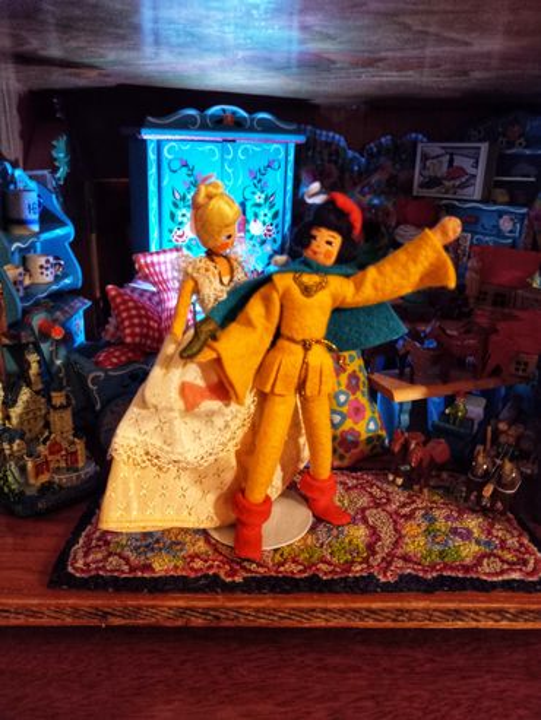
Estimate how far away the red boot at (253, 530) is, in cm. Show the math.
Endpoints: (265, 497), (258, 561)
Physical size ≈ 4.1 cm
Apparent size = √((265 - 258)² + (561 - 497)²) = 64 px
Focal length ≈ 560 px
Distance = focal length · physical size / apparent size = 560 · 4.1 / 64 = 35.9 cm
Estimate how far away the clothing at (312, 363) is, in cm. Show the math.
Endpoints: (199, 362), (456, 274)
Physical size ≈ 17.0 cm
Apparent size = √((456 - 199)² + (362 - 274)²) = 272 px
Distance = focal length · physical size / apparent size = 560 · 17.0 / 272 = 35.0 cm
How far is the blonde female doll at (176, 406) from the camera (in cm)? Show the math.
Endpoints: (220, 182), (104, 531)
Physical size ≈ 26.6 cm
Apparent size = √((220 - 104)² + (531 - 182)²) = 368 px
Distance = focal length · physical size / apparent size = 560 · 26.6 / 368 = 40.5 cm
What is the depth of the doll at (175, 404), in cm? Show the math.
Endpoints: (222, 184), (106, 531)
Physical size ≈ 26.4 cm
Apparent size = √((222 - 106)² + (531 - 184)²) = 366 px
Distance = focal length · physical size / apparent size = 560 · 26.4 / 366 = 40.4 cm
